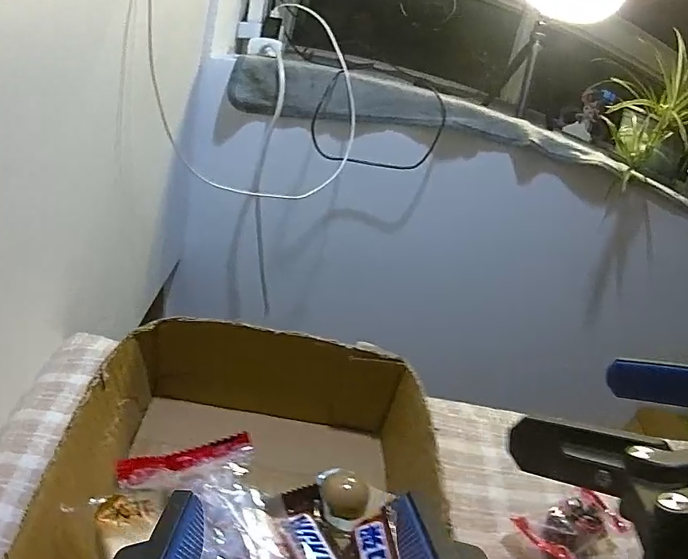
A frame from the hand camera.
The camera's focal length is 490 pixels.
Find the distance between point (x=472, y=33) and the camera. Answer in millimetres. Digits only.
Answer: 1305
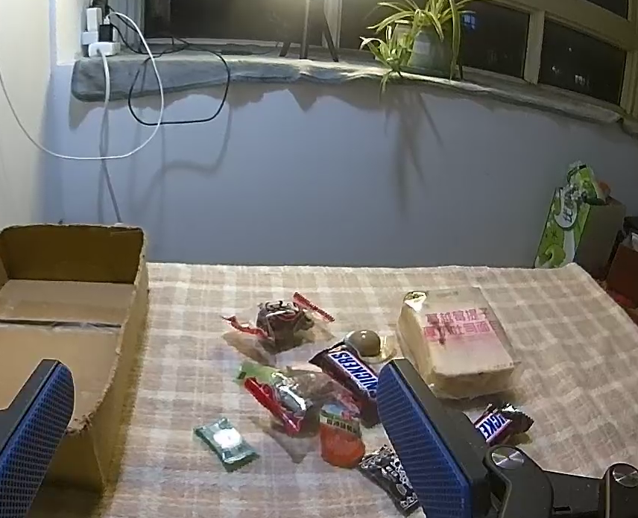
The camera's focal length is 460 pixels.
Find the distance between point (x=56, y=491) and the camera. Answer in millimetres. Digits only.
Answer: 222
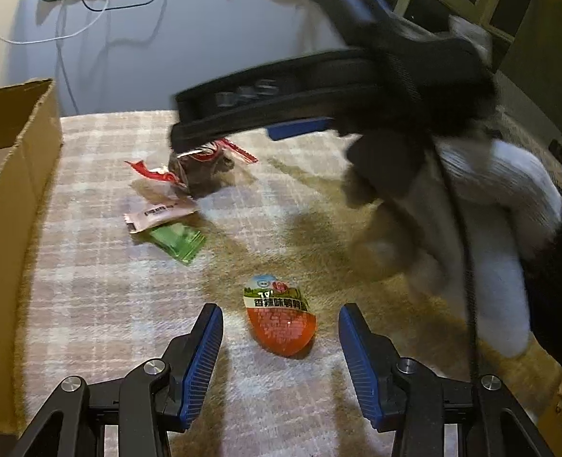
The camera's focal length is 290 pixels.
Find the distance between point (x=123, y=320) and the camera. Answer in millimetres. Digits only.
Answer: 132
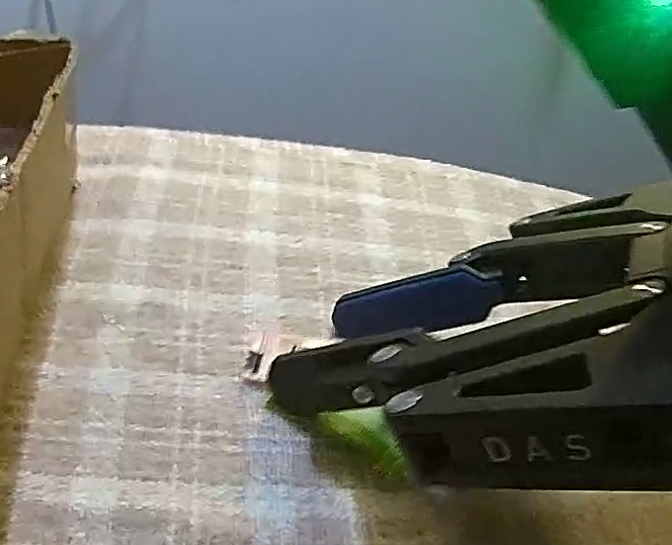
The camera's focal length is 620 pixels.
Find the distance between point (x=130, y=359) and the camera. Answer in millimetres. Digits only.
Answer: 186
